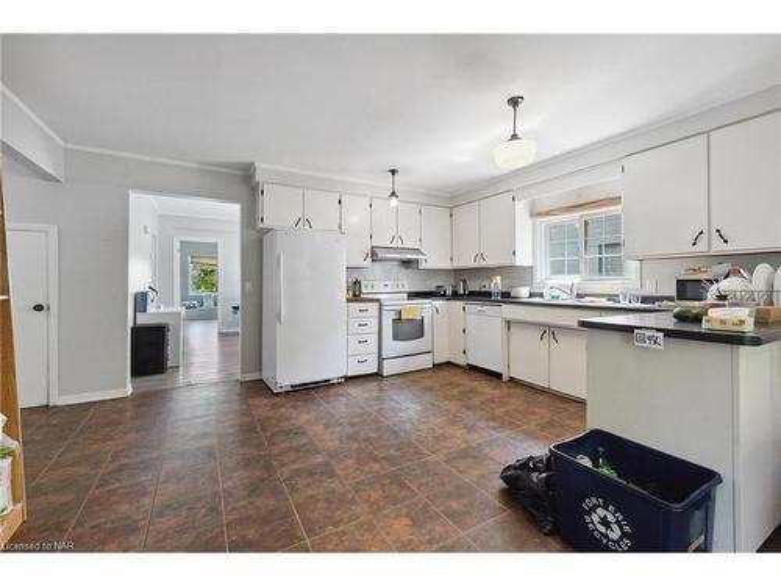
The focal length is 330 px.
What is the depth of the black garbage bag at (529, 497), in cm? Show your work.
Edge pixels: (537, 454), (546, 533)
Physical size: about 37.8 cm
Apparent size = sqrt((546 - 537)^2 + (533 - 454)^2) = 80 px
Distance = focal length * physical size / apparent size = 330 * 37.8 / 80 = 155.9 cm
